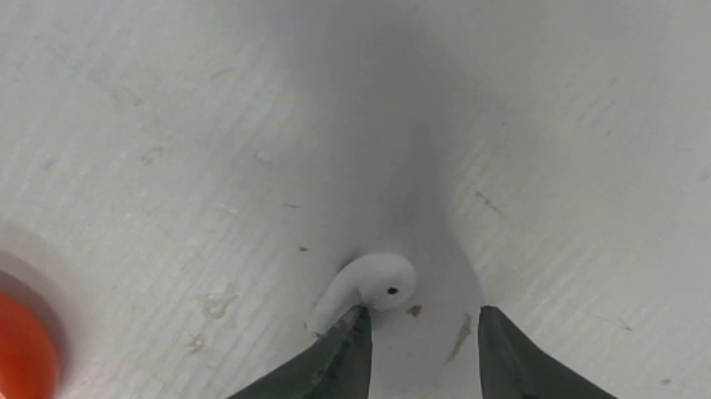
### Along the gripper's axis, how far is the white earbud ahead of the jaws in mm? Answer in a sentence.
That'd be 7 millimetres.

### Lateral offset, tool tip to the red disc in mm? Tell me briefly.
Something like 96 millimetres to the left.

### sideways offset the white earbud vs gripper
(Unit: mm) Tell me briefly.
Estimate: 13 millimetres to the left.

### How far away from the viewer does the red disc sit in mm? Tell me briefly.
Maybe 127 millimetres.

